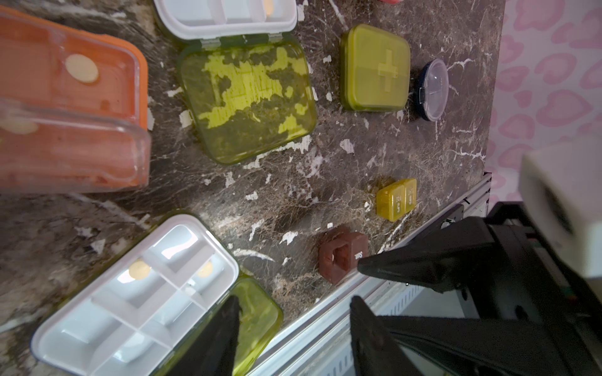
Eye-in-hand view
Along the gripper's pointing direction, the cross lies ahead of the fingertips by 181 millimetres.
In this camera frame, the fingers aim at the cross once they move up.
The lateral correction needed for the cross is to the right.
